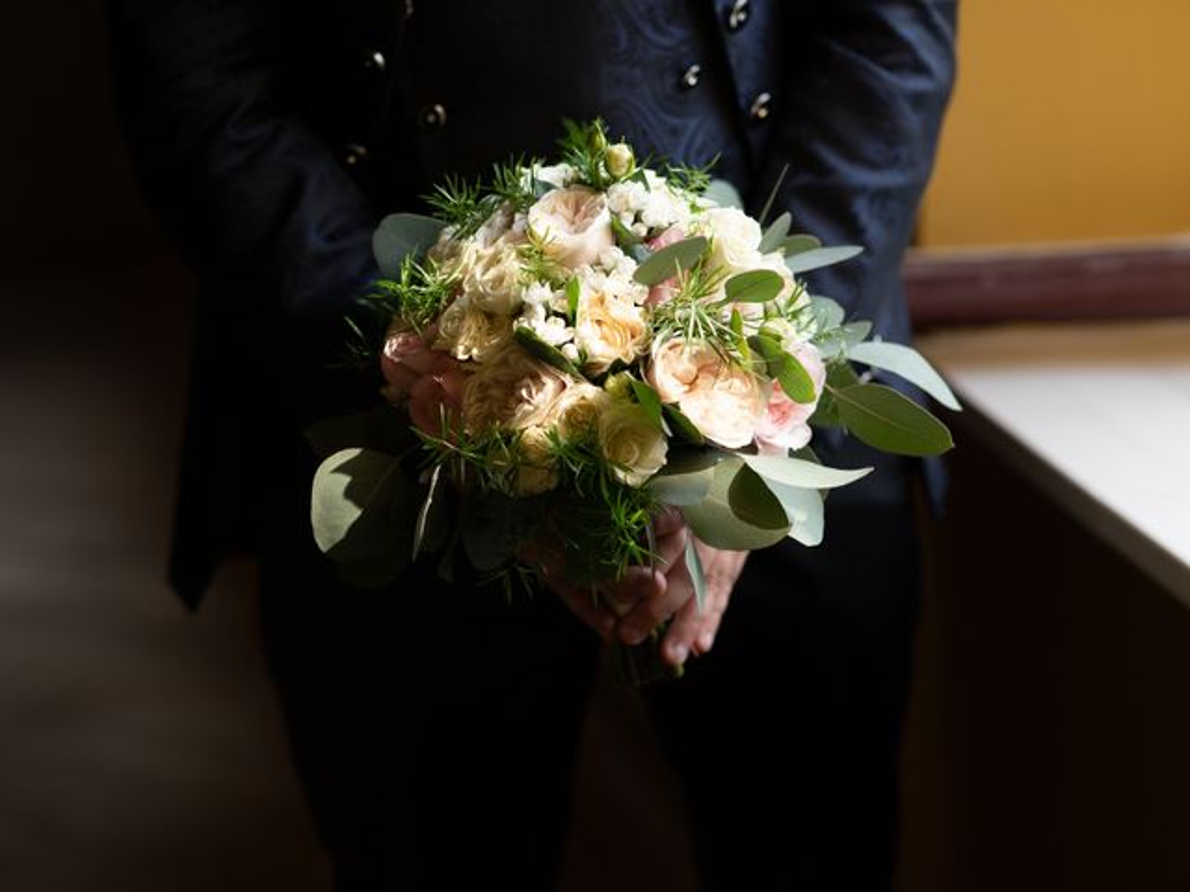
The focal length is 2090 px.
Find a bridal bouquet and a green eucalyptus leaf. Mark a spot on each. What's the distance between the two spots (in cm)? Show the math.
Bridal bouquet: at (601, 380), depth ~ 112.7 cm
Green eucalyptus leaf: at (802, 472), depth ~ 114.3 cm
Offset across the image ~ 12.1 cm
Depth offset = 114.3 - 112.7 = 1.6 cm
Straight-line distance = sqrt(offset across the image**2 + depth offset**2) = sqrt(12.1**2 + 1.6**2) = 12.2 cm
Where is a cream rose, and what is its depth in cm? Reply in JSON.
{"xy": [709, 391], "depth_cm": 110.7}
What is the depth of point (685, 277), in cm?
113.6
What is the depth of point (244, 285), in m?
1.369
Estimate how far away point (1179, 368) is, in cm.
155.4
